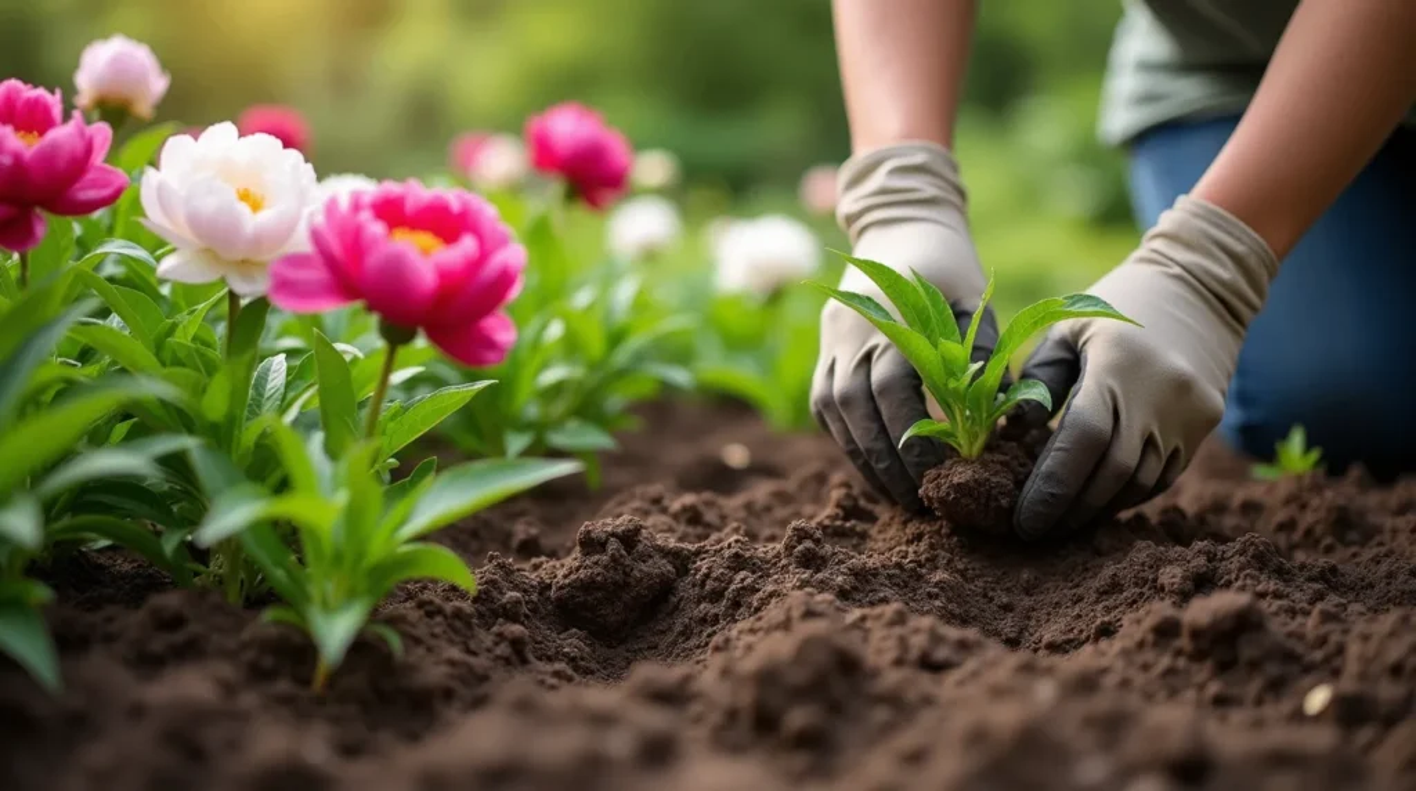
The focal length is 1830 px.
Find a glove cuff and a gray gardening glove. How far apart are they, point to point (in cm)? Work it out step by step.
Glove cuff: pixel (898, 187), depth ≈ 114.0 cm
Gray gardening glove: pixel (858, 353), depth ≈ 106.9 cm
Gap in the image plane ≈ 10.9 cm
Depth gap = 114.0 − 106.9 = 7.1 cm
Total distance = √(gap in the image plane² + depth gap²) = √(10.9² + 7.1²) = 13.0 cm
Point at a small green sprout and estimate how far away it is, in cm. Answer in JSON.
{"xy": [956, 350], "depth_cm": 96.0}
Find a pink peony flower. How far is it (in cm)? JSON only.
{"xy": [414, 266], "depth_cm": 77.2}
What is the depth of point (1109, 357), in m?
1.008
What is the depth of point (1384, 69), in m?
1.028
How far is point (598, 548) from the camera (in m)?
0.968
